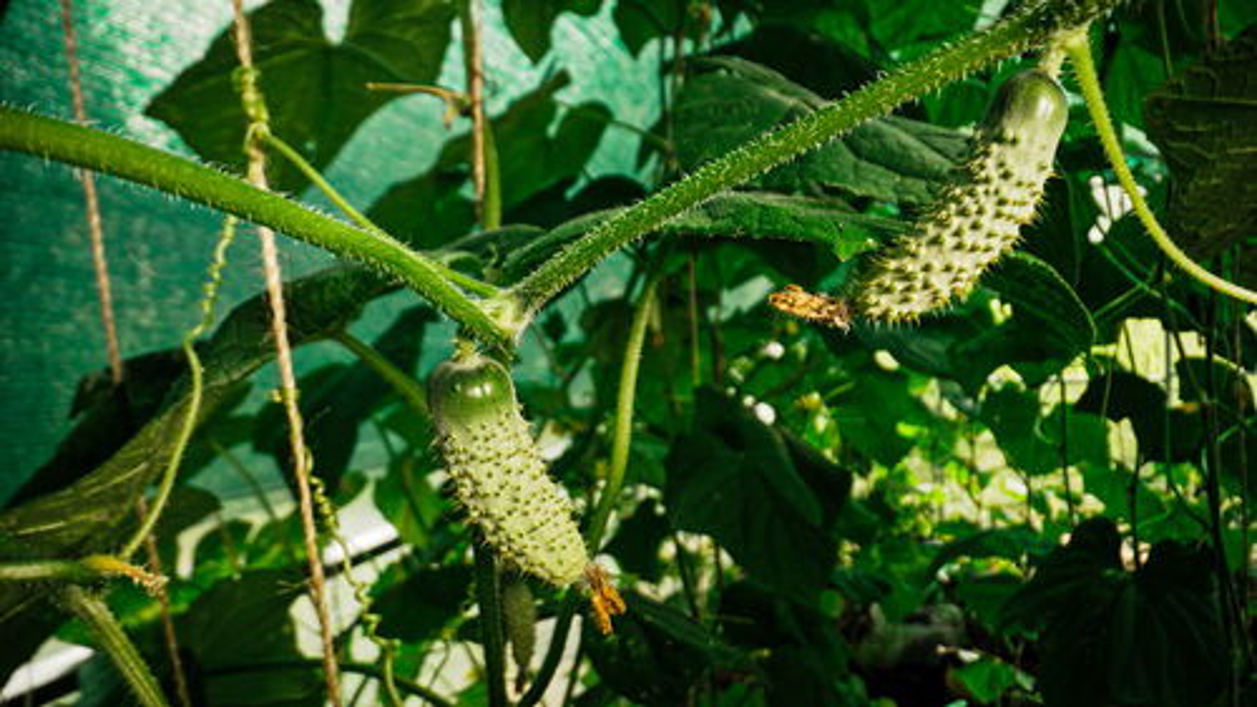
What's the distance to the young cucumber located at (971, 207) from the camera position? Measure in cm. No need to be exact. about 22 cm
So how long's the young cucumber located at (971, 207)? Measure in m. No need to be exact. about 0.07 m
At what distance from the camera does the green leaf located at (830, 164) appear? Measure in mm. about 320 mm
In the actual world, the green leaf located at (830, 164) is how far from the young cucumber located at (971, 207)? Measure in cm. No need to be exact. about 10 cm
